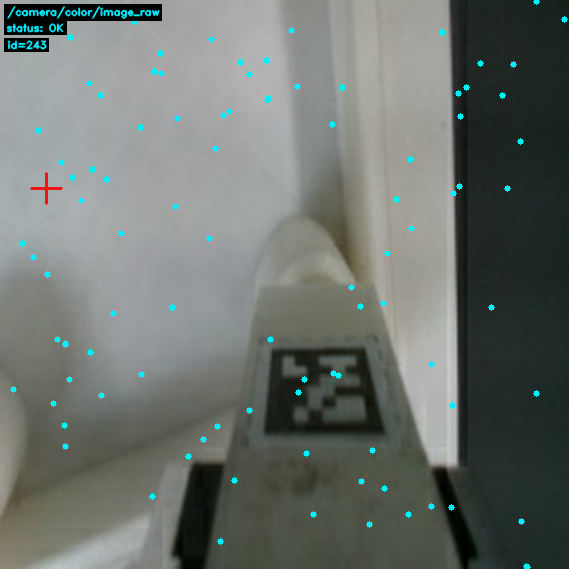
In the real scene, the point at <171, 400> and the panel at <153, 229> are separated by four centimetres, point to point.
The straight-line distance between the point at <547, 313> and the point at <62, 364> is nineteen centimetres.
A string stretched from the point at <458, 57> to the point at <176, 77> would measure ten centimetres.
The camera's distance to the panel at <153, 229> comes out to fourteen centimetres.
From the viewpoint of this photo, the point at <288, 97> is thirteen centimetres away.
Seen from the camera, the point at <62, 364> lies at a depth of fourteen centimetres.
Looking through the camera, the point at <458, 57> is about fourteen centimetres away.
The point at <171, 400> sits fifteen centimetres from the camera.
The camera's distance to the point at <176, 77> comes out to thirteen centimetres.
